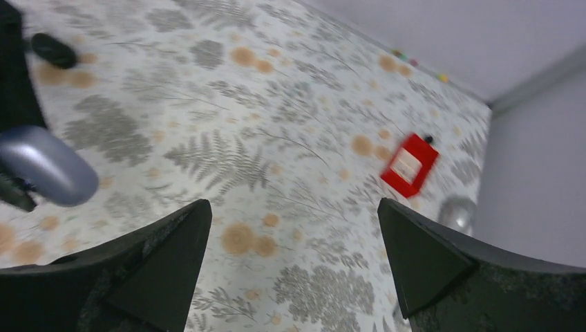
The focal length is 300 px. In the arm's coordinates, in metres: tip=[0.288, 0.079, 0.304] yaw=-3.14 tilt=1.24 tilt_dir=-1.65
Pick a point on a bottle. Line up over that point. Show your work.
Bottle: at (405, 172)
Going straight down, the gripper lands at: (245, 253)
Error right in the image ≈ 0.273 m
Error up in the image ≈ 0.144 m
Image right, in the arm's axes = (cos(yaw), sin(yaw)) = (cos(-3.14), sin(-3.14)) = (-1.000, -0.002)
Image up, in the arm's axes = (-sin(yaw), cos(yaw)) = (0.002, -1.000)
Move = error right * image right + error up * image up = 0.273 * (-1.000, -0.002) + 0.144 * (0.002, -1.000) = (-0.273, -0.145) m
Target = tip + move = (0.288, 0.079) + (-0.273, -0.145) = (0.015, -0.066) m
Distance to move = sqrt((-0.273)^2 + (-0.145)^2) = 0.309 m
Lined up before moving (within 0.02 m)? 0.309 >= 0.02, so no
